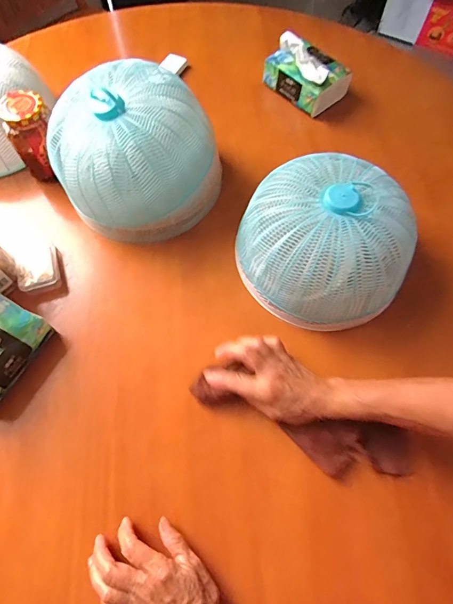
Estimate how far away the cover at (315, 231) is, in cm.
51.8
